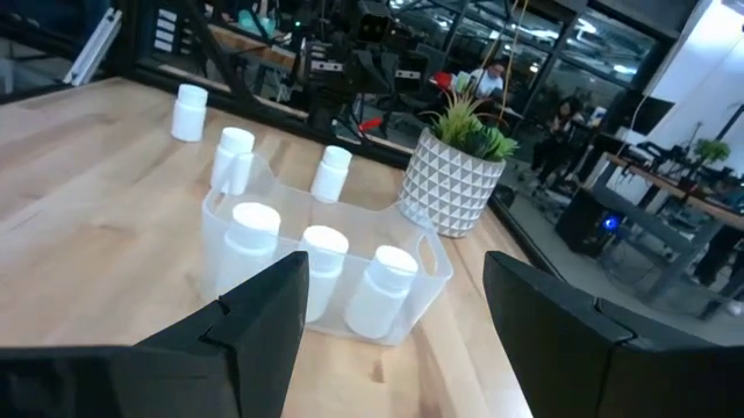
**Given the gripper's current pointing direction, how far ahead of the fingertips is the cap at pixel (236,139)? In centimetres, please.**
about 32.2 centimeters

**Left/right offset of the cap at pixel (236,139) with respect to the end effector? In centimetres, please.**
left: 15.7 centimeters

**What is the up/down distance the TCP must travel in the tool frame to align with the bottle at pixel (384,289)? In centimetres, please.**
down: 10.4 centimeters

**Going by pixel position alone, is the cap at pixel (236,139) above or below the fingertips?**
above

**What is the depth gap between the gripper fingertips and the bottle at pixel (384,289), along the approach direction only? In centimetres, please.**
about 15.3 centimeters

